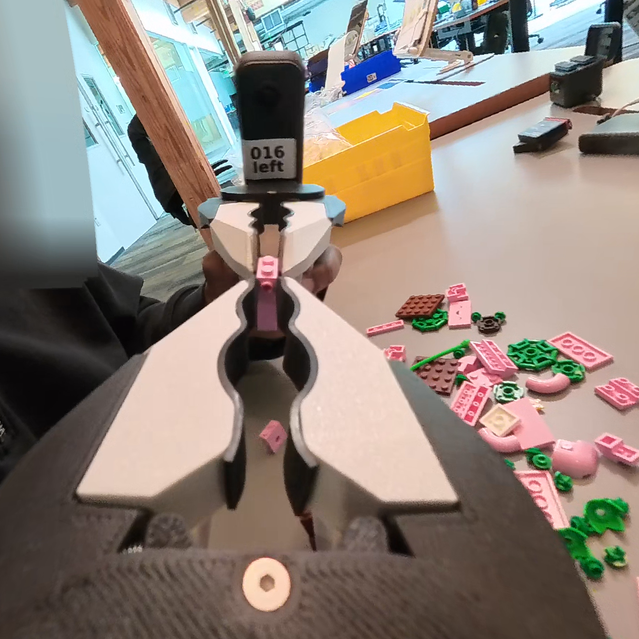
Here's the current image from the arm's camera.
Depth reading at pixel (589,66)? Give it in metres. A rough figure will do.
0.62m
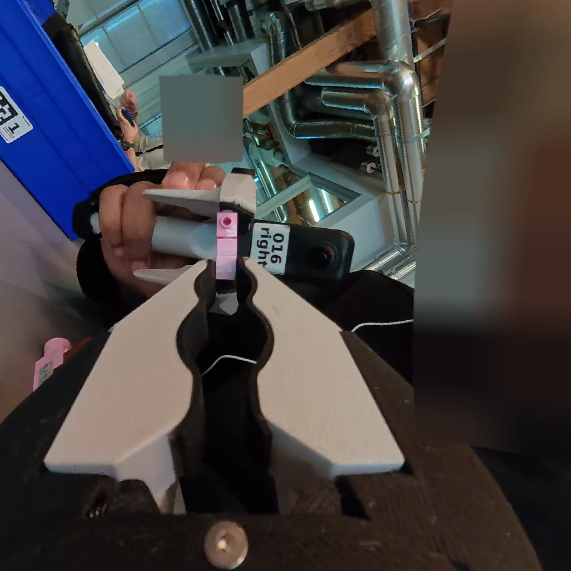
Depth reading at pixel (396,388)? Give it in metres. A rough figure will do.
0.08m
